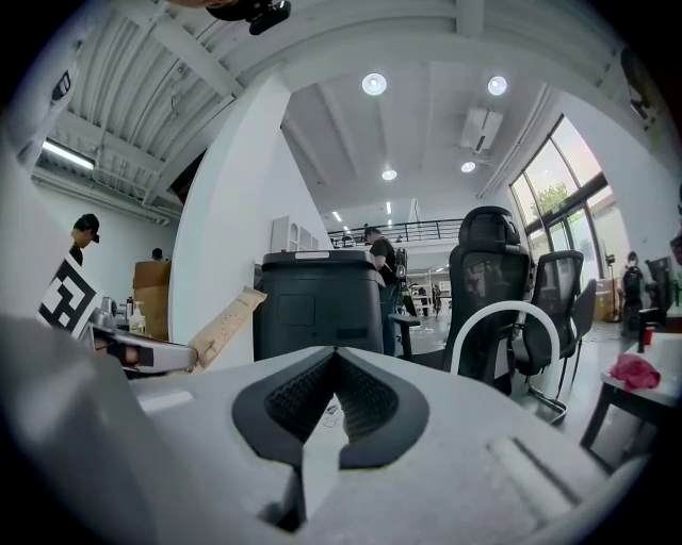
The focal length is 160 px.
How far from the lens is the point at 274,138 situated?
2.329 ft

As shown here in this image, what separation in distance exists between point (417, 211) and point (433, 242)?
4.759ft

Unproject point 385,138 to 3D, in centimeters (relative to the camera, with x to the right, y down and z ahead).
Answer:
(139.1, -383.9, 382.5)

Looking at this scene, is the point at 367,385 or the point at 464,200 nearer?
the point at 367,385

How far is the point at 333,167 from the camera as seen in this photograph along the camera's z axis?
16.768 ft

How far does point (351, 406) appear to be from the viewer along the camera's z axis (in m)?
0.084

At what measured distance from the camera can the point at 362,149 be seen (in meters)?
4.310

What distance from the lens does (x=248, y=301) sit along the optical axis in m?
0.241

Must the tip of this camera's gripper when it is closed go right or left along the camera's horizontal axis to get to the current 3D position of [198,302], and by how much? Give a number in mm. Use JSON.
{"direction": "left", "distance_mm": 403}

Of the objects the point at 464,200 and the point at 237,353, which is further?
the point at 464,200

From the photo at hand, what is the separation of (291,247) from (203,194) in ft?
5.202

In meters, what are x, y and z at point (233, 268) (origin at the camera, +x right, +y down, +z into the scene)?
(-0.370, -0.006, 0.519)

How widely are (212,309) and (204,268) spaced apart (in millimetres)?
130

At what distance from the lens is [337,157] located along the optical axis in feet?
15.399

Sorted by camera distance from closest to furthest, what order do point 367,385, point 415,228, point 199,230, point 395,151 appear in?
1. point 367,385
2. point 199,230
3. point 395,151
4. point 415,228

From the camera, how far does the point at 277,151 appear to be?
2195 millimetres

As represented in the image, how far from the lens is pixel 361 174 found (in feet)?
16.907

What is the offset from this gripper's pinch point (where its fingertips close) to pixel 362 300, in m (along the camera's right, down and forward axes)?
(0.106, 0.065, 0.509)

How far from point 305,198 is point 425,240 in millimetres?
4027

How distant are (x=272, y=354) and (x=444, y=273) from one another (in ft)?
19.798

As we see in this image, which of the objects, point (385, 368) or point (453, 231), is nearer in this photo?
point (385, 368)

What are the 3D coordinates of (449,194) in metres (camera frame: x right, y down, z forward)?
(3.932, -2.689, 4.701)

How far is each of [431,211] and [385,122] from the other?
336.6cm

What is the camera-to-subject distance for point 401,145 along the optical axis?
3887 millimetres

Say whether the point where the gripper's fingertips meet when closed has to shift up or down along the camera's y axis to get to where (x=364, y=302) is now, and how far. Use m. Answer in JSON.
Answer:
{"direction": "down", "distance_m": 0.074}

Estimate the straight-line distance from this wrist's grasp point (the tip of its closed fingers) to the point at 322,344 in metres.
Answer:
0.524

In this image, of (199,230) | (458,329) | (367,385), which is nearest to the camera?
(367,385)
